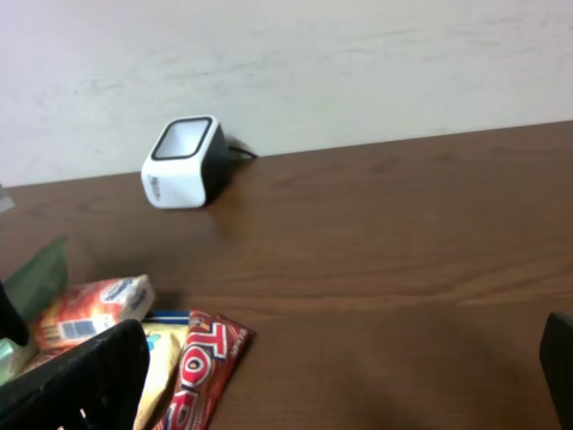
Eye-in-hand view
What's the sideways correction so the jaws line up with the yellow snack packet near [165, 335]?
Estimate: 13.1 centimeters left.
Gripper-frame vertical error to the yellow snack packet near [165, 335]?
It's 13.3 centimeters down.
